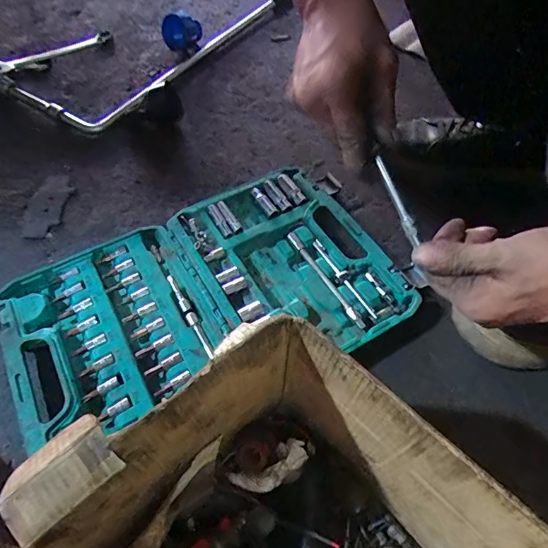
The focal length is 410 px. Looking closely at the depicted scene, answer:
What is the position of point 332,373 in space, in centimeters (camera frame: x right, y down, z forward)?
(3.4, 5.8, 23.7)

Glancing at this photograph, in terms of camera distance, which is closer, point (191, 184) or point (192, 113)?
point (191, 184)

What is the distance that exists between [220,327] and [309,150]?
0.331 m

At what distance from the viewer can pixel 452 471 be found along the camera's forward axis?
7.90 inches

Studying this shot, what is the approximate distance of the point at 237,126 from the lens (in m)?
0.642

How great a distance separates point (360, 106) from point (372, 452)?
0.248 metres

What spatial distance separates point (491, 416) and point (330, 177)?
0.339 metres

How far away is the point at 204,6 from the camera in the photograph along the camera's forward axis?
2.923ft

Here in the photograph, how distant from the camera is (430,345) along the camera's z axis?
42.4 centimetres

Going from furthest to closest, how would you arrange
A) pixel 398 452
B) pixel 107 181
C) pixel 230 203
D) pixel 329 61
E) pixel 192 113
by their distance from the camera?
pixel 192 113 → pixel 107 181 → pixel 230 203 → pixel 329 61 → pixel 398 452

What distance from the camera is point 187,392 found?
209 mm

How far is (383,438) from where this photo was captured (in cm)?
23.7

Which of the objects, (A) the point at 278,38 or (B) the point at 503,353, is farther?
(A) the point at 278,38

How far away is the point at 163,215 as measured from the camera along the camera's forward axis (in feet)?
1.755

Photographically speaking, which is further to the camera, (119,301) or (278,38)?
(278,38)

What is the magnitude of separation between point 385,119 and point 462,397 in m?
0.274

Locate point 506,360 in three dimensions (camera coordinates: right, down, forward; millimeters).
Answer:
(228, 84, 403)

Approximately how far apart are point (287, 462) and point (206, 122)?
51.3 cm

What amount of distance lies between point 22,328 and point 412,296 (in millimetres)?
400

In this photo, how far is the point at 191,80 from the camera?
691mm

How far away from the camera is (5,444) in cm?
36.3

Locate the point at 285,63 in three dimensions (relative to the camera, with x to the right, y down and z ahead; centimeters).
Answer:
(2.1, -40.3, 78.0)

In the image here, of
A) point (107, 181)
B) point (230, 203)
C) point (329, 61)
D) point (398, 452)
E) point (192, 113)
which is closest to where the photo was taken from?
point (398, 452)
